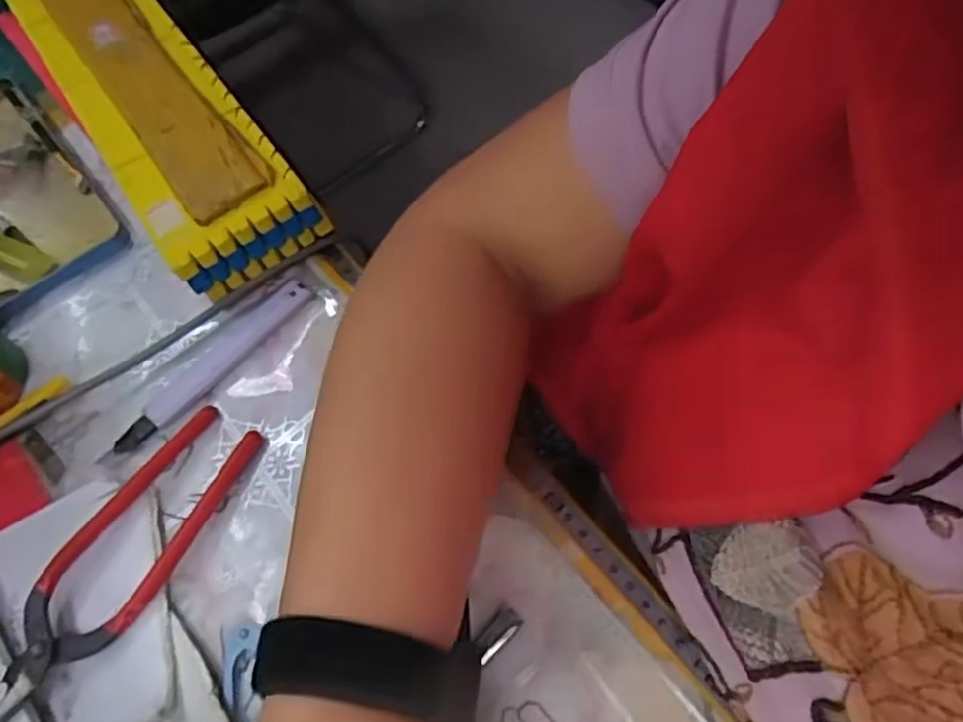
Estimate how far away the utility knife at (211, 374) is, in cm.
37.7
